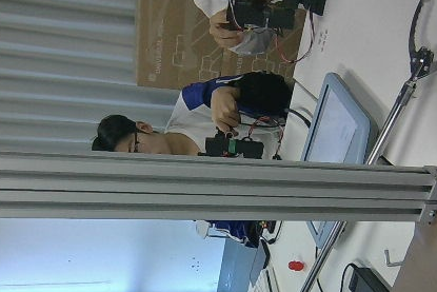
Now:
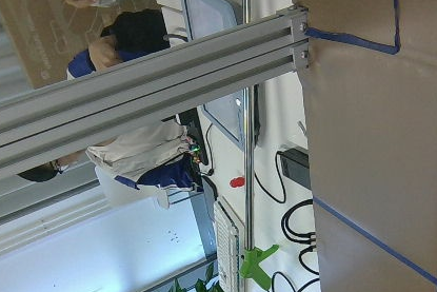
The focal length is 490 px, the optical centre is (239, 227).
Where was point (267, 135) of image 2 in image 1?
[347, 242]
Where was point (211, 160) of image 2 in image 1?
[277, 231]
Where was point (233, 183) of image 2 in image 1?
[291, 265]
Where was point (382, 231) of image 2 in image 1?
out of view
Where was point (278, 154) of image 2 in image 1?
[351, 266]
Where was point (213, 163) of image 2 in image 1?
[277, 235]
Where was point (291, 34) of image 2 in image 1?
[429, 192]
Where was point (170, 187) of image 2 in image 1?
[223, 230]
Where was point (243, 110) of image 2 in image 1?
hidden
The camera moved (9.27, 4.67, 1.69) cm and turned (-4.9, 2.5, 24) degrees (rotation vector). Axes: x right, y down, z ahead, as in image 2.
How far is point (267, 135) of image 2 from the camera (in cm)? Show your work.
Same point in image 1: (347, 242)
Lens distortion: small
Corrected for the turn = (347, 242) rotated by (4.9, -2.5, -24) degrees = (314, 161)
Shift in x = 314 - 267 = 47 px
Pixels from centre = 314 - 239 = 75 px
Depth = (focal length * move right - pixels from centre * move ahead) / shift = (490 * 9.27 - 75 * 1.69) / 47 = (4542.3 - 126.75) / 47 = 4415.55 / 47 = 93.9 cm
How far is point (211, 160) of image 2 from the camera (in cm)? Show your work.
Same point in image 1: (277, 231)
Lens distortion: small
Corrected for the turn = (277, 231) rotated by (4.9, -2.5, -24) degrees = (246, 179)
Shift in x = 246 - 211 = 35 px
Pixels from centre = 246 - 239 = 7 px
Depth = (focal length * move right - pixels from centre * move ahead) / shift = (490 * 9.27 - 7 * 1.69) / 35 = (4542.3 - 11.83) / 35 = 4530.47 / 35 = 129.4 cm
